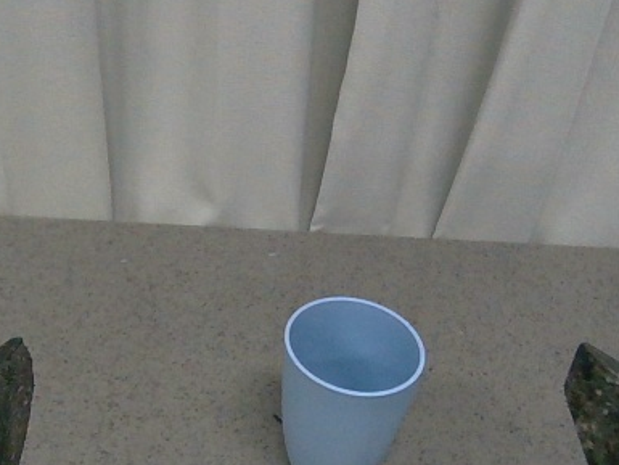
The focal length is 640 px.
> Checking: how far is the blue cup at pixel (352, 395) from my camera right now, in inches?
12.9 in.
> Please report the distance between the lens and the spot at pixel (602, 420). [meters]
0.094 m.
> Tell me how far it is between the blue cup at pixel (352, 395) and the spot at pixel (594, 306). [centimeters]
36.7 cm.
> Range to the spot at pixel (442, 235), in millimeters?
665 mm.
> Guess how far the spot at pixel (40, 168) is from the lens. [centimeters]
58.0 cm.
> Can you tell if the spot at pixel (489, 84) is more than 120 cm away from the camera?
No.
